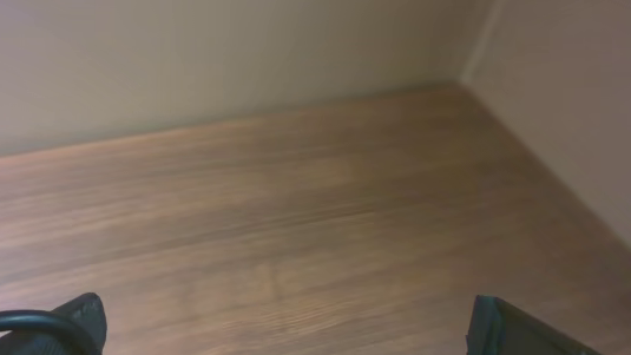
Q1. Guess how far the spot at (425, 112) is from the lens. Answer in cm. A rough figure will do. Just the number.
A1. 72

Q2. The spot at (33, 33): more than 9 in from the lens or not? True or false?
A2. true

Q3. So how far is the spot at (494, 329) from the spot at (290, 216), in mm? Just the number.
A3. 454

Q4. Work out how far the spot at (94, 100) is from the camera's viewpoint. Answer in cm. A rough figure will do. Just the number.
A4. 57

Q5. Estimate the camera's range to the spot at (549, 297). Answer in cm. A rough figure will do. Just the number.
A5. 49

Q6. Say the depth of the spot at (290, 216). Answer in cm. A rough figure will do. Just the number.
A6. 54

